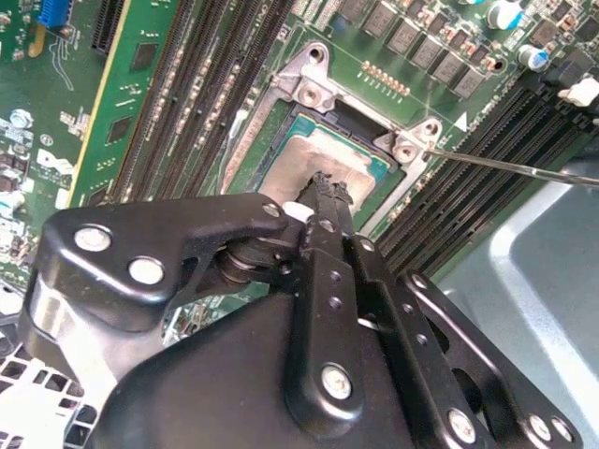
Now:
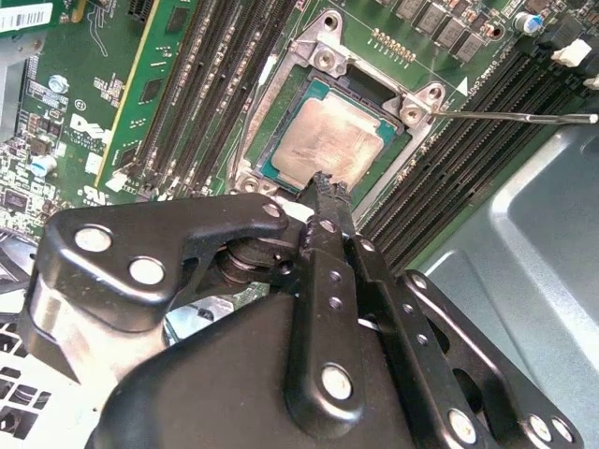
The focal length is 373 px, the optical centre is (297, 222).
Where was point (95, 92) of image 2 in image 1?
[62, 126]
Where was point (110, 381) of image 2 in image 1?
on the gripper
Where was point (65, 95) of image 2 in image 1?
[30, 130]
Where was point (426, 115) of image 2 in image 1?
[421, 152]
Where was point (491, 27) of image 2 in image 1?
[493, 60]
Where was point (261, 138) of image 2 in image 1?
[243, 175]
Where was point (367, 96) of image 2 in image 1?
[357, 132]
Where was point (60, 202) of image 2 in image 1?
[30, 238]
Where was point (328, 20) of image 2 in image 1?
[313, 52]
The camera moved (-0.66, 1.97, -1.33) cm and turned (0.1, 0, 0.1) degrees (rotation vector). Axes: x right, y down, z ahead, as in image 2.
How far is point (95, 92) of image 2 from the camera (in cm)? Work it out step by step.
Same point in image 1: (62, 126)
Lens distortion: small
With the camera's turn undone = (62, 126) rotated by (-0.1, 0, -0.1) degrees = (62, 127)
Shift in y = 127 − 92 = 35 px
Pixels from centre = 127 − 222 = -95 px
Depth = (focal length × move down − pixels from centre × move ahead) ÷ shift = (373 × 1.97 − (-95) × (-1.33)) ÷ 35 = (734.81 − 126.35) ÷ 35 = 608.46 ÷ 35 = 17.4 cm
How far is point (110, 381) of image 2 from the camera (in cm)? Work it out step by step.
Same point in image 1: it moves with the camera, so can't triangulate
Estimated depth ≈ 5.8 cm
